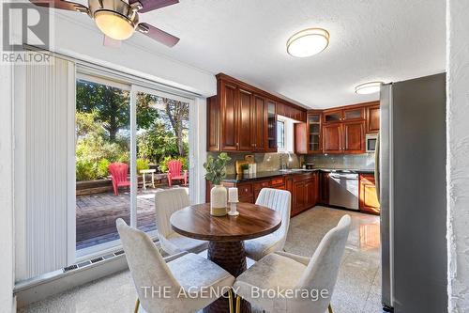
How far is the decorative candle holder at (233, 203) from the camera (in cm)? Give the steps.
Edges: (233, 187), (233, 215)
Actual size ≈ 23.0 cm
Apparent size = 215 - 187 = 28 px
Focal length ≈ 210 px
Distance = focal length * actual size / apparent size = 210 * 23.0 / 28 = 172.5 cm
